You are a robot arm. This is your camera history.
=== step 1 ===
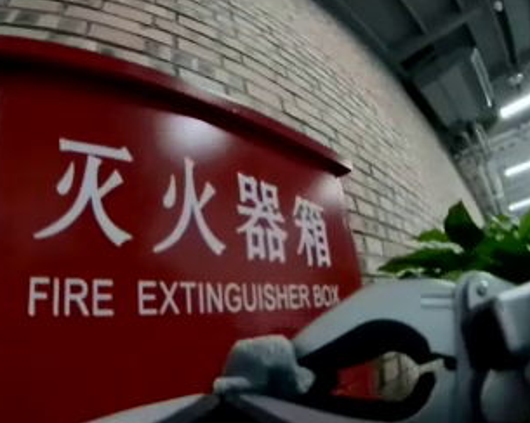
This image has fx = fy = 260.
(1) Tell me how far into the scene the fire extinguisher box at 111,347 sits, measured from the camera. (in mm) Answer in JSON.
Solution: {"result_mm": 96}
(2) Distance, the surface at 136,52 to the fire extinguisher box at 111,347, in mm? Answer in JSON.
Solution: {"result_mm": 542}
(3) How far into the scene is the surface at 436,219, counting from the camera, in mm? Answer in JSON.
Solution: {"result_mm": 1542}
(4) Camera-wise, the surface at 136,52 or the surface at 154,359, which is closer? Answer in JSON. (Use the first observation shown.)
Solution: {"result": "surface at 154,359"}
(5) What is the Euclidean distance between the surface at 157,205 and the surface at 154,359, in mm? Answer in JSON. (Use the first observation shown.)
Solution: {"result_mm": 85}
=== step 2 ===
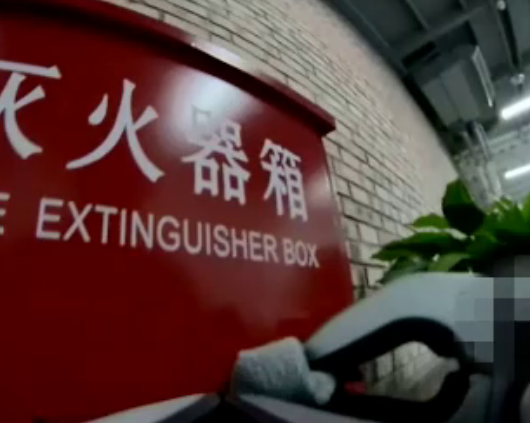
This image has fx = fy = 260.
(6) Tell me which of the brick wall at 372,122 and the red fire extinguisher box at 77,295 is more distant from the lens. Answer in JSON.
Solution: {"result": "brick wall"}
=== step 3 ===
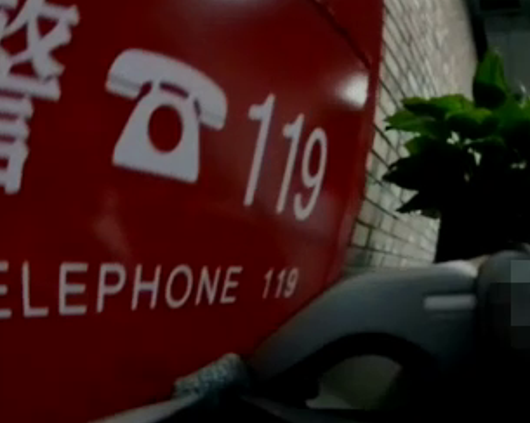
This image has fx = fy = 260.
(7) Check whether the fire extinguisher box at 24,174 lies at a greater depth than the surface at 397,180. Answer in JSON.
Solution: {"result": false}
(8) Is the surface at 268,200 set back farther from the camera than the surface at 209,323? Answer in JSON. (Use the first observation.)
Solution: {"result": true}
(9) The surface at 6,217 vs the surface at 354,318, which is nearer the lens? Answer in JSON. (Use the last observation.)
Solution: {"result": "surface at 6,217"}
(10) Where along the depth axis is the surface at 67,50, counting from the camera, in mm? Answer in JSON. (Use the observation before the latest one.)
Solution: {"result_mm": 118}
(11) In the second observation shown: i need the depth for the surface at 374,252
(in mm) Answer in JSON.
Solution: {"result_mm": 731}
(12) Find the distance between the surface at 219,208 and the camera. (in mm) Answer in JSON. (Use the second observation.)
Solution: {"result_mm": 149}
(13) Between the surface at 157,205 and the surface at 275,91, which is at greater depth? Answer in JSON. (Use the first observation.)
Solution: {"result": "surface at 275,91"}
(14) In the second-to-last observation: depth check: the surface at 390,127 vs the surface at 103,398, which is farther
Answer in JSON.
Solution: {"result": "surface at 390,127"}
